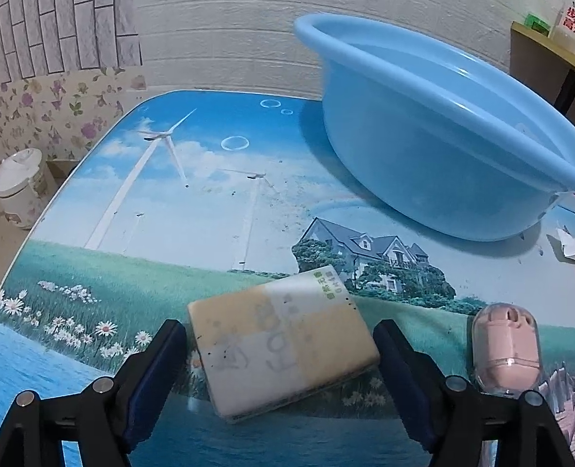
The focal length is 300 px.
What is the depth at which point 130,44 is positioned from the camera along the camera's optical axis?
1.877 ft

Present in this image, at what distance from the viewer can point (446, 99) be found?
0.088 metres

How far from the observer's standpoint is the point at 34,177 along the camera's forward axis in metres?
0.671

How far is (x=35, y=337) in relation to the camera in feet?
0.336

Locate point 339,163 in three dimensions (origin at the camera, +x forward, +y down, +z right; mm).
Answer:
(214, -52, 38)

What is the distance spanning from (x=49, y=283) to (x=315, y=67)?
2.211ft

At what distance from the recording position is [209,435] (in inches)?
3.65

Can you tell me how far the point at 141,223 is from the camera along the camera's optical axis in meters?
0.158

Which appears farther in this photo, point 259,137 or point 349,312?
point 259,137

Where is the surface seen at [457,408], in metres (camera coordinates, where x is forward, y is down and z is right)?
(0.060, 0.046, 0.046)

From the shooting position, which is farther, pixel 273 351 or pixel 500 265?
pixel 500 265

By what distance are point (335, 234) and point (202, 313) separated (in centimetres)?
9.0

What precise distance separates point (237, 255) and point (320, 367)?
76 millimetres

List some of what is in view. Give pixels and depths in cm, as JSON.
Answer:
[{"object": "tissue pack", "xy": [280, 342], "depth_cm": 9.9}, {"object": "pink earbud case", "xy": [506, 348], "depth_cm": 10.1}, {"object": "table", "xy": [183, 217], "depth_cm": 16.4}]

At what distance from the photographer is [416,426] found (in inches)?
2.54

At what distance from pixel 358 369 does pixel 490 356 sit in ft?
0.222

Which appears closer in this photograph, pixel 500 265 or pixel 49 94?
pixel 500 265

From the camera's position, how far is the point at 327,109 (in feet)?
0.603
